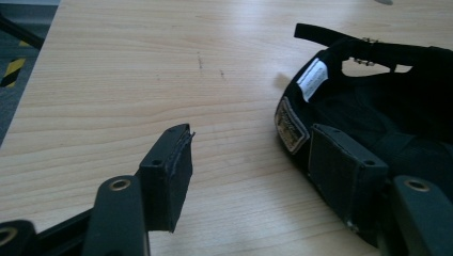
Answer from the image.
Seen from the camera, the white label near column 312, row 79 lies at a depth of 6 inches.
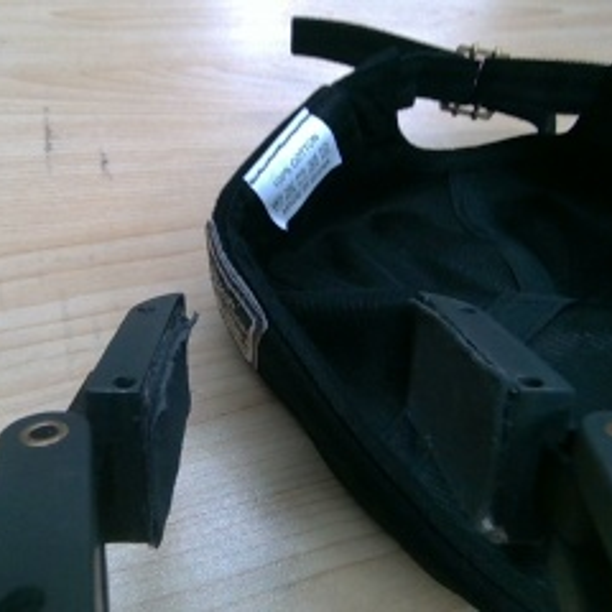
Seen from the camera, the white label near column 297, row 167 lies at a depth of 6 inches.
